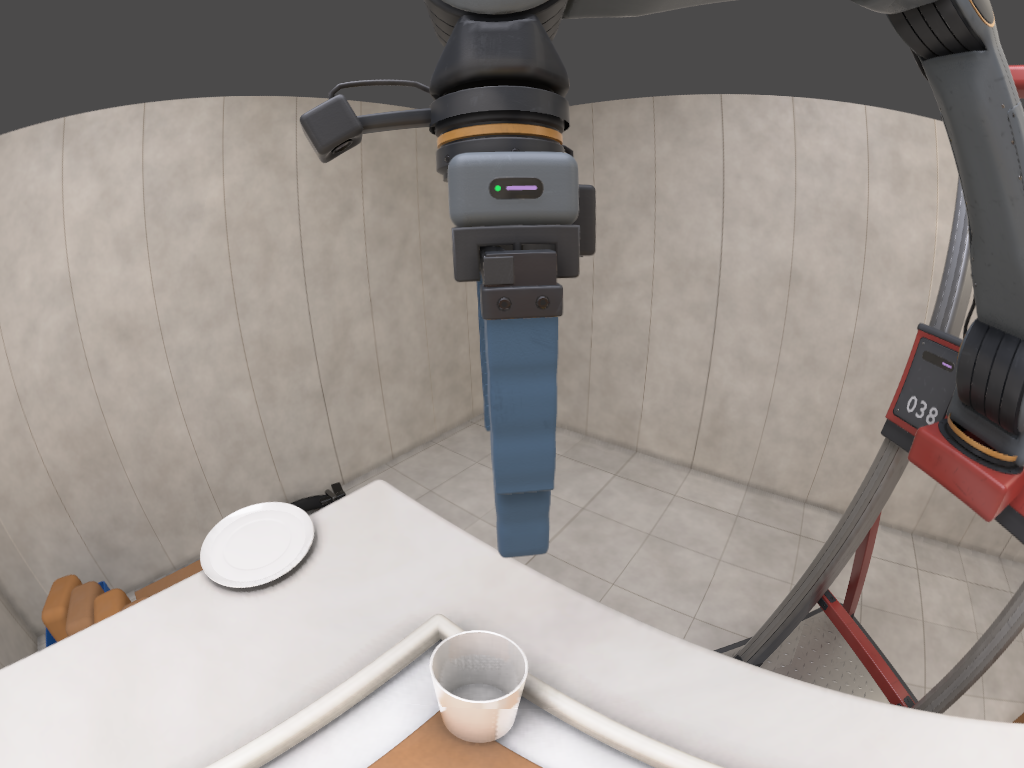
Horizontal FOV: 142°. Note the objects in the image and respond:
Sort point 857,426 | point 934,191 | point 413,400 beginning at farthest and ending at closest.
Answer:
point 413,400 → point 857,426 → point 934,191

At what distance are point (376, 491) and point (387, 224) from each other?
4.684 feet

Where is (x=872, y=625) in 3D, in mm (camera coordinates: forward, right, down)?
(846, 1219, 817)

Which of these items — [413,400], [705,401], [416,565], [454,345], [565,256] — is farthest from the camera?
[454,345]

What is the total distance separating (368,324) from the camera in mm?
1740

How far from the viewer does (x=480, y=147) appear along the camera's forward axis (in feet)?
0.514

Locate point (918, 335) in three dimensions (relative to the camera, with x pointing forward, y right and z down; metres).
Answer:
(0.450, 0.679, -0.081)

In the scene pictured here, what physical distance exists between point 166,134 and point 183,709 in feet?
5.063

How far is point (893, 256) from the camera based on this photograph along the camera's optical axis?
101.7 cm

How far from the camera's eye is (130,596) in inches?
38.05

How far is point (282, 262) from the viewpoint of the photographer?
1.354m

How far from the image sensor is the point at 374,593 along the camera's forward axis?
1.371 ft

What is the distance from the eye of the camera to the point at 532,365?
0.483 ft

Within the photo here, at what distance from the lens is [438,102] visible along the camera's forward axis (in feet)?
0.509

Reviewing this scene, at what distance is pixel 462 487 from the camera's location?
5.915 ft

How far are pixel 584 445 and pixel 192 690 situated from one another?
6.564ft

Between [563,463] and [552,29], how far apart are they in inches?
75.20

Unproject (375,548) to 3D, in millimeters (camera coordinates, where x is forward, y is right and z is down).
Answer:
(489, -177, 213)

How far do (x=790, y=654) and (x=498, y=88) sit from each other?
1.208 metres

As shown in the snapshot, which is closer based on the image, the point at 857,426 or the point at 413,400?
the point at 857,426

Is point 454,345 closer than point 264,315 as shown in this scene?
No

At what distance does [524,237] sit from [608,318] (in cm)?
185.1

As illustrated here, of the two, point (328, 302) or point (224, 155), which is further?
point (328, 302)
